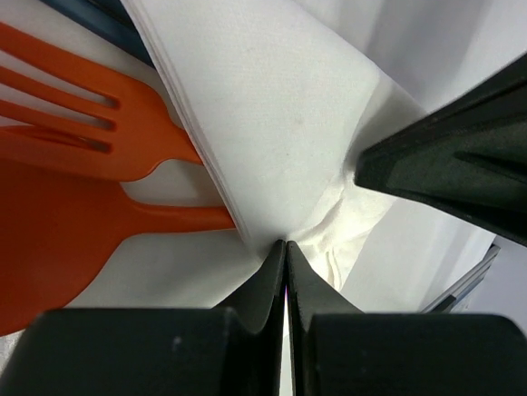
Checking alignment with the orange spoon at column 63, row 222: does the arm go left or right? left
